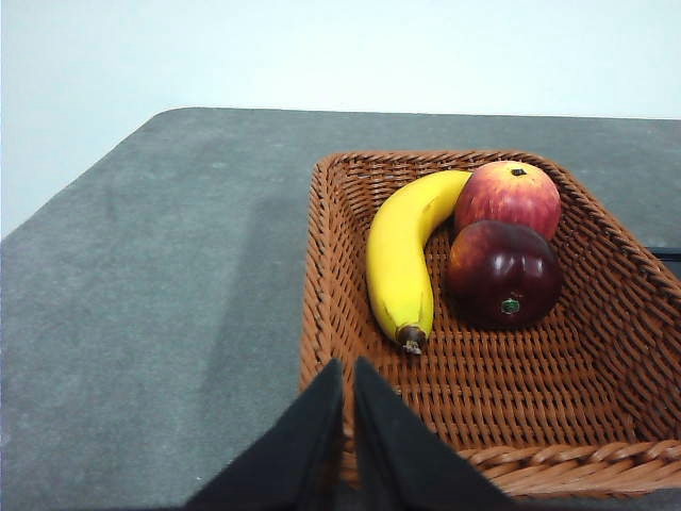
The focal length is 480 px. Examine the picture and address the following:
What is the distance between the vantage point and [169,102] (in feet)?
2.323

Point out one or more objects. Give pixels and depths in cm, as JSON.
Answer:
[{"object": "red apple", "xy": [511, 196], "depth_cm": 31.5}, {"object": "dark purple round fruit", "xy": [502, 272], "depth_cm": 26.8}, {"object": "wicker basket", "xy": [320, 320], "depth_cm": 22.2}, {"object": "banana", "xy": [399, 257], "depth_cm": 29.0}]

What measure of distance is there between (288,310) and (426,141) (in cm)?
37.9

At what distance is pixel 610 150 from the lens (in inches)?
23.75

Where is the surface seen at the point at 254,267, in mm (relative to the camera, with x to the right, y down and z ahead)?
(-70, 9, 363)

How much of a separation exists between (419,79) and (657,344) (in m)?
0.551

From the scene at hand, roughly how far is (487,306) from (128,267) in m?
0.256

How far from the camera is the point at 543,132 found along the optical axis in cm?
66.1

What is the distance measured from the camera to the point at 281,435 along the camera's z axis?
0.278 feet

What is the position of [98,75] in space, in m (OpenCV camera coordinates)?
(-0.351, -0.254, 0.682)

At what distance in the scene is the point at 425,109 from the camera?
28.60 inches

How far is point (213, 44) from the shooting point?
0.668m

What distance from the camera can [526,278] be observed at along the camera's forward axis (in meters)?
0.268

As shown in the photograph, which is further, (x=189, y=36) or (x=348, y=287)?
(x=189, y=36)

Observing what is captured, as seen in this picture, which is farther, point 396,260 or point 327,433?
point 396,260

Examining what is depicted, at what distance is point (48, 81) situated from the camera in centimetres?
68.2

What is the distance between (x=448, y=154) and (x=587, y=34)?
0.435 meters

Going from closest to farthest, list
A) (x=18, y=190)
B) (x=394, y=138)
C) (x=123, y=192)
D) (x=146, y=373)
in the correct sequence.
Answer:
(x=146, y=373)
(x=123, y=192)
(x=394, y=138)
(x=18, y=190)
